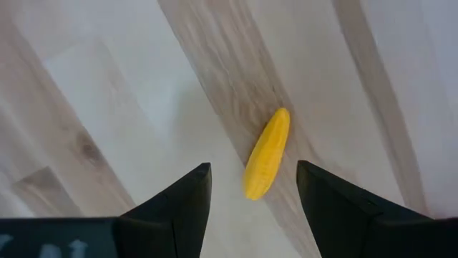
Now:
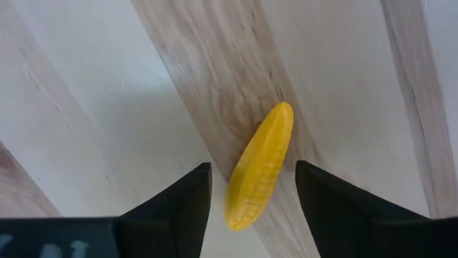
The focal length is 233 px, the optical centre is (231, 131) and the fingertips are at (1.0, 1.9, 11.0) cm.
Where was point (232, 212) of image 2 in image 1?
[248, 185]
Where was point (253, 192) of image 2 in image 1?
[263, 171]
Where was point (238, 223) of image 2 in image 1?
[253, 193]
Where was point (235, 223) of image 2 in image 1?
[250, 193]
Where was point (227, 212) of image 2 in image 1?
[245, 185]
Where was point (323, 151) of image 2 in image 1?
[315, 143]
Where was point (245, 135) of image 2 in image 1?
[257, 132]
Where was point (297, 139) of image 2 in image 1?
[294, 133]
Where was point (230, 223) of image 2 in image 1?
[247, 193]
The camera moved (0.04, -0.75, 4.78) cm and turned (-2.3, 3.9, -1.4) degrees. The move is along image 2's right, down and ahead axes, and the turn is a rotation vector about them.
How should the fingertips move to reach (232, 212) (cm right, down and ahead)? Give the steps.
Match in image 1: (248, 185)
Lens distortion: small
Corrected for the turn = (248, 185) rotated by (2.3, -3.9, 1.4) degrees = (231, 175)
Disparity in y = 175 − 212 = -37 px
Pixels from centre = 175 − 131 = 44 px
Depth = (focal length × move down − pixels from centre × move ahead) / disparity = (233 × (-0.75) − 44 × 4.78) / (-37) = (-174.75 − 210.32) / (-37) = -385.07 / (-37) = 10.4 cm
Right of the camera = (x − centre x) × depth / focal length = (232 − 231) × 10.4 / 233 = 0.0 cm
Down from the camera = (y − centre y) × depth / focal length = (212 − 131) × 10.4 / 233 = 3.6 cm
From the fingertips = (right, down, depth) − fingertips = (0.0, 3.6, 10.4) − (1.0, 1.9, 11.0) = (-1.0, 1.7, -0.6) cm
Between the fingers? maybe
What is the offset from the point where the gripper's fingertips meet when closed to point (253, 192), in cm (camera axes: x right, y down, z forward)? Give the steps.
Match in image 1: (263, 171)
Lens distortion: small
Corrected for the turn = (263, 171) rotated by (2.3, -3.9, 1.4) degrees = (246, 162)
Disparity in y = 162 − 192 = -30 px
Pixels from centre = 162 − 131 = 31 px
Depth = (focal length × move down − pixels from centre × move ahead) / disparity = (233 × (-0.75) − 31 × 4.78) / (-30) = (-174.75 − 148.18) / (-30) = -322.93 / (-30) = 10.8 cm
Right of the camera = (x − centre x) × depth / focal length = (253 − 231) × 10.8 / 233 = 1.0 cm
Down from the camera = (y − centre y) × depth / focal length = (192 − 131) × 10.8 / 233 = 2.8 cm
From the fingertips = (right, down, depth) − fingertips = (1.0, 2.8, 10.8) − (1.0, 1.9, 11.0) = (0.0, 0.9, -0.2) cm
Between the fingers? yes
